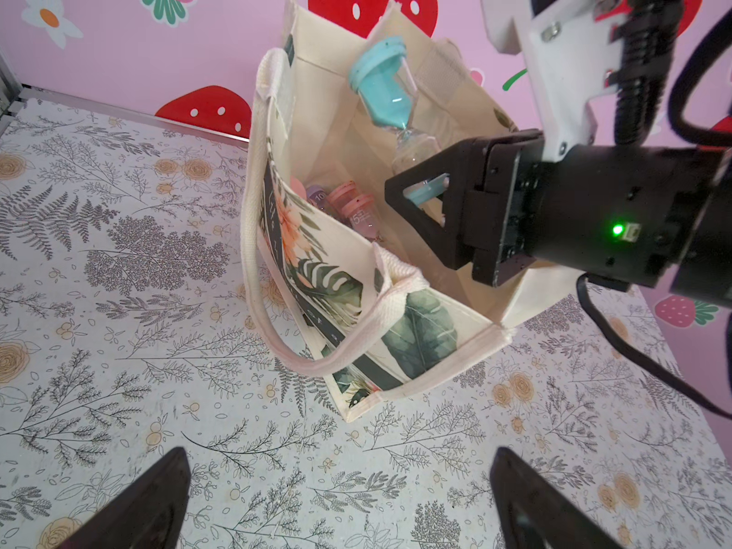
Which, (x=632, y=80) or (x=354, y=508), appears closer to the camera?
(x=632, y=80)

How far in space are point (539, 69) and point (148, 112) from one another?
0.56m

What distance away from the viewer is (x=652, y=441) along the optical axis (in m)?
0.48

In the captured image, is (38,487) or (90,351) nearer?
(38,487)

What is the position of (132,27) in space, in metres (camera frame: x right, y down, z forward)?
(-0.308, -0.304, 0.390)

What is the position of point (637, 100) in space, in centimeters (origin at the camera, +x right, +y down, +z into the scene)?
(10.7, -6.5, 13.2)

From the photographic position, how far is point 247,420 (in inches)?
12.35

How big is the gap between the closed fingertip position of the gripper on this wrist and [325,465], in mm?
267

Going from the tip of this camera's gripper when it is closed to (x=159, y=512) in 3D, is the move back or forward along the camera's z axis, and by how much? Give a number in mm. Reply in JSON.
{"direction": "back", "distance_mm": 22}

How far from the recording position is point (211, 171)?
0.45 m

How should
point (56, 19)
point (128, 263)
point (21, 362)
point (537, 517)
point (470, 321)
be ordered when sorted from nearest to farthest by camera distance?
point (537, 517) → point (470, 321) → point (21, 362) → point (128, 263) → point (56, 19)

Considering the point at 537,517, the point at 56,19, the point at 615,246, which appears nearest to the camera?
the point at 537,517

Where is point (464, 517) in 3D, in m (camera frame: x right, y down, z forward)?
(0.109, 0.253, 0.343)

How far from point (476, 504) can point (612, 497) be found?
0.21 metres

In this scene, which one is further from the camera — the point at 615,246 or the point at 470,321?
the point at 470,321

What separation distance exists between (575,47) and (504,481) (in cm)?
15.2

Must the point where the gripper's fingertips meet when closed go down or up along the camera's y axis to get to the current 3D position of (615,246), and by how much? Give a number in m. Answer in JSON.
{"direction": "up", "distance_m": 0.063}

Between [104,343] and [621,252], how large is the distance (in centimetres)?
41.8

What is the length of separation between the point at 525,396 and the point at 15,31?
0.83 metres

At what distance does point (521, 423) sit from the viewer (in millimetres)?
421

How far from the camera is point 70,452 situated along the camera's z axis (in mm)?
254

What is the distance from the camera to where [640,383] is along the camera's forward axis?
531 mm

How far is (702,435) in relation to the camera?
1.717 ft

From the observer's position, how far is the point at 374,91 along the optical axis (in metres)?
0.24

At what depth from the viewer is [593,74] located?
133 millimetres

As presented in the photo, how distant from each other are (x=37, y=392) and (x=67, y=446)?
58mm

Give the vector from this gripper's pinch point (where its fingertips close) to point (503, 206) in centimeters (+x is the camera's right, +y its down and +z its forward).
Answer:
(6.8, -8.1, 5.0)
